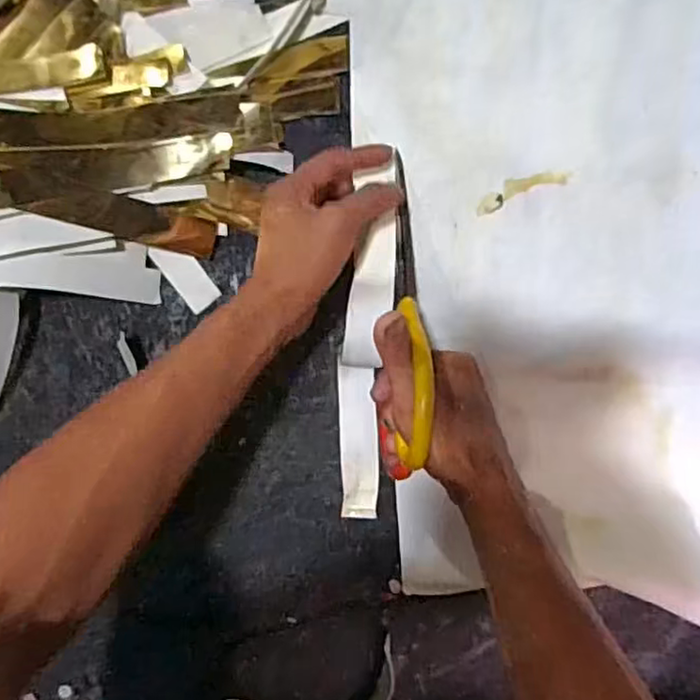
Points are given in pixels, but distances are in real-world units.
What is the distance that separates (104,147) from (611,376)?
16.34 inches

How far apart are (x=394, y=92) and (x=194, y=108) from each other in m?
0.151

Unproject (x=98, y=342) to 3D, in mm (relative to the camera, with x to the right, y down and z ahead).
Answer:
(-207, -6, 502)

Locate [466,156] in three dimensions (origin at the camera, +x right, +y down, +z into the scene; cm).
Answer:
(8.5, -14.4, 48.7)

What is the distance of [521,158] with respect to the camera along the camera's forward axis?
0.491 m

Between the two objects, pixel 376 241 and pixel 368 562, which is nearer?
pixel 376 241

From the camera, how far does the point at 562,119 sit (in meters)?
0.493

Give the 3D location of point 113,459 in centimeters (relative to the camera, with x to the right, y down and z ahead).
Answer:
(-12.2, 5.6, 31.2)

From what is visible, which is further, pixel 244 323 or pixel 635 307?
pixel 635 307

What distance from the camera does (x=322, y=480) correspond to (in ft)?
1.710

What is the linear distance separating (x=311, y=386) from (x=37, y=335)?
8.98 inches

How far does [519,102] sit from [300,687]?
49.3cm

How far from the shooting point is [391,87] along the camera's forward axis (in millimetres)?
489

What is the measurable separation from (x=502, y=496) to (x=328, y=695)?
0.263 meters

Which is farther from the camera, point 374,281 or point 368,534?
point 368,534

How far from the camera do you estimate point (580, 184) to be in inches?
19.25

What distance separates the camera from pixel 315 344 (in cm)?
50.8

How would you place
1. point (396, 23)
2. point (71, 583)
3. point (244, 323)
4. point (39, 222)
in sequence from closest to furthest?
point (71, 583)
point (244, 323)
point (39, 222)
point (396, 23)

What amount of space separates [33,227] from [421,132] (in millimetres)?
291

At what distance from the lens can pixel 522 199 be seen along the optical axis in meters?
0.489

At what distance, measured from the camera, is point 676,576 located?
479 mm

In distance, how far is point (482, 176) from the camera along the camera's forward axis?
486 mm

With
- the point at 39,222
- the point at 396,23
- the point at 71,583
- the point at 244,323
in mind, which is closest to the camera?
the point at 71,583
